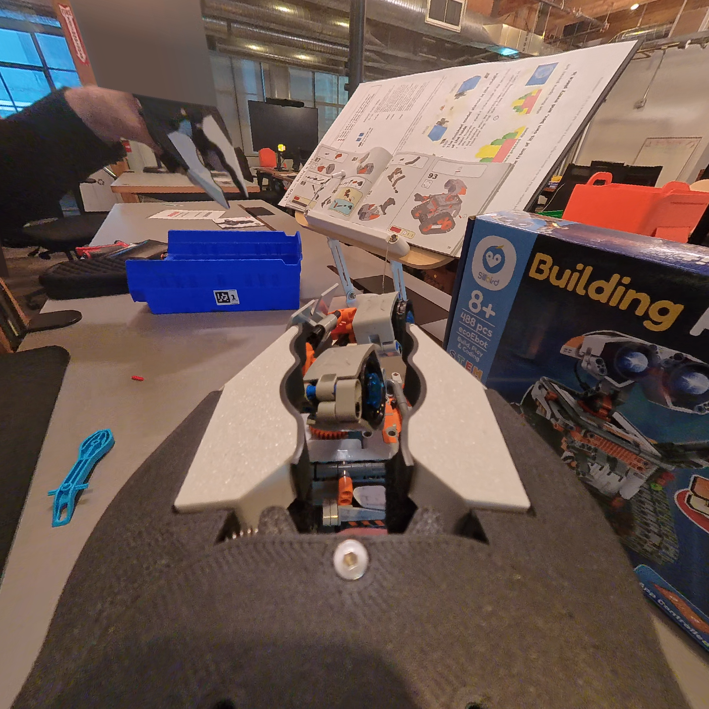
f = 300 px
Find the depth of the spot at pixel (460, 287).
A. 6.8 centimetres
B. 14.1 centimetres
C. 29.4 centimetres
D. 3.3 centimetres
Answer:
C
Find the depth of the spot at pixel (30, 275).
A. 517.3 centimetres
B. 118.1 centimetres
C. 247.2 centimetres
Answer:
C
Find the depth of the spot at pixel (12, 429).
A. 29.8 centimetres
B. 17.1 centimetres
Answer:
A
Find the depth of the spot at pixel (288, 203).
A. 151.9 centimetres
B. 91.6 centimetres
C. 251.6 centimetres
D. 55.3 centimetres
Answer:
D
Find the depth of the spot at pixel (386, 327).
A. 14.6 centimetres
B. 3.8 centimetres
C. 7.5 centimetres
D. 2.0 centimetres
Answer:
A
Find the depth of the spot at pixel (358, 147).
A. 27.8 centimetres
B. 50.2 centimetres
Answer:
B
